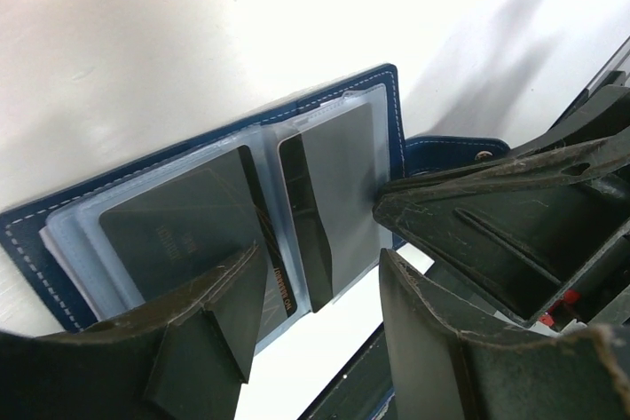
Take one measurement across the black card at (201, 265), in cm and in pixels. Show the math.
True size ≈ 5.1 cm
Opposite edges: (142, 294), (272, 231)
Size in the image = √((272 - 142)² + (294 - 231)²) = 144 px
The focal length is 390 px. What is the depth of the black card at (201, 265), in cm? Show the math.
Depth = focal length × true size / size in the image = 390 × 5.1 / 144 = 13.8 cm
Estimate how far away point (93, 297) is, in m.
0.12
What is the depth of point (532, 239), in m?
0.16
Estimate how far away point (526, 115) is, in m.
0.27
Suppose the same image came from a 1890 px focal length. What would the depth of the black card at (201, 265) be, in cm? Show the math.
Depth = focal length × true size / size in the image = 1890 × 5.1 / 144 = 66.9 cm
